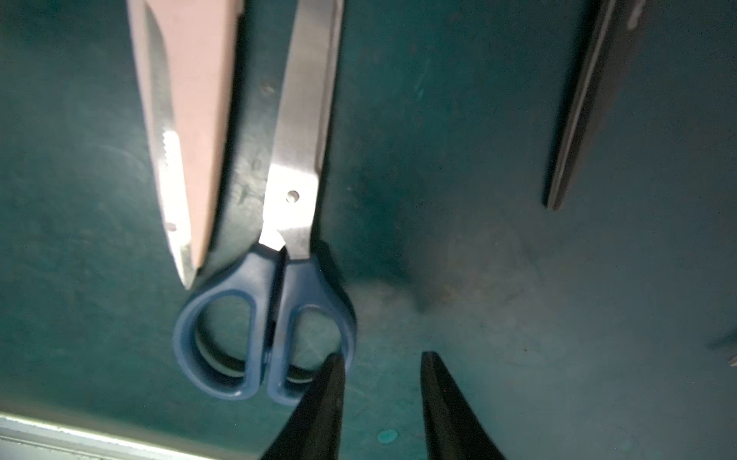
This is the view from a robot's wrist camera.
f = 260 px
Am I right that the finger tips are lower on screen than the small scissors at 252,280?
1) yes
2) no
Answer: 1
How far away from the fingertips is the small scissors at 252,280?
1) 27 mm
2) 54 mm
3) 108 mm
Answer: 2
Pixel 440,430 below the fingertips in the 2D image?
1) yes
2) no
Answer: 1
